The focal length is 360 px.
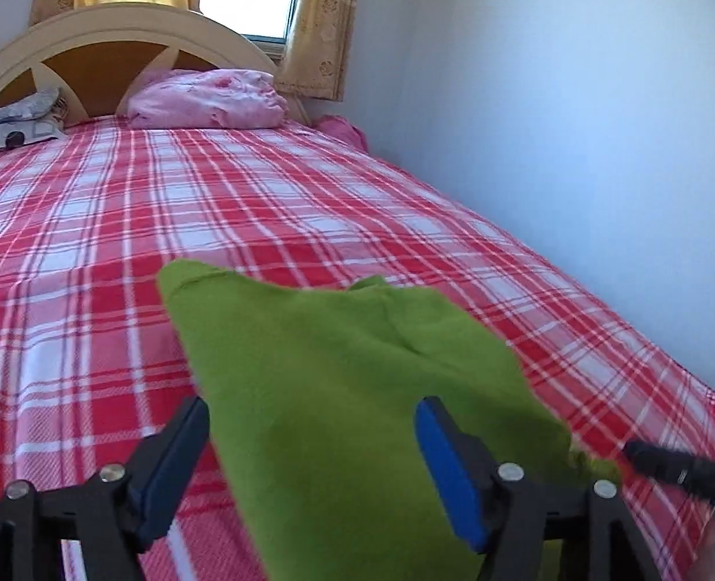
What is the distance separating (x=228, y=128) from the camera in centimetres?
92.2

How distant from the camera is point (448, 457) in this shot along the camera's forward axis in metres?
0.087

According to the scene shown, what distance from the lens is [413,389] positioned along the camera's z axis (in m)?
0.189

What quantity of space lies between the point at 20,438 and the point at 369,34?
1845 mm

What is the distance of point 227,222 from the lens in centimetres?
38.2

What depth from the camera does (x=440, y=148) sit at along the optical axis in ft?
5.119

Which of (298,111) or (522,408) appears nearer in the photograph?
(522,408)

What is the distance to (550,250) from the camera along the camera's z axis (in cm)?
120.7

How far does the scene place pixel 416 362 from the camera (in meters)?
0.202

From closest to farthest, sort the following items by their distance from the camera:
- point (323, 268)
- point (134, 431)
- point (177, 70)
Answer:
point (134, 431) → point (323, 268) → point (177, 70)

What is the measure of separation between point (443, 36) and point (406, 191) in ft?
4.293

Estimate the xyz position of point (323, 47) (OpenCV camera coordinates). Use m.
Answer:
(-0.105, -1.038, 1.253)

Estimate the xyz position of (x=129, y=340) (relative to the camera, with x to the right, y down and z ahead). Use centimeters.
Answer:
(-15.8, 3.4, 21.0)

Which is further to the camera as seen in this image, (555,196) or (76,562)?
(555,196)

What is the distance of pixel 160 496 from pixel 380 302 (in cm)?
19.5

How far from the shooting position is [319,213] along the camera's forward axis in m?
0.456

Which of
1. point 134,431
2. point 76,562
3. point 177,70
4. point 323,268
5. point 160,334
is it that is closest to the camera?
point 76,562

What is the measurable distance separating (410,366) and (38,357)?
0.252 metres

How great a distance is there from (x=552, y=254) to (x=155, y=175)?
4.213 ft

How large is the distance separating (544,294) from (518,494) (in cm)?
39.7

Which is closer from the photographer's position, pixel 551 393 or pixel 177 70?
pixel 551 393

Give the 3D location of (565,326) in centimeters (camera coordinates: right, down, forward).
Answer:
(24.0, 3.8, 35.5)

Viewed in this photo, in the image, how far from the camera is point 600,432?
9.22 inches
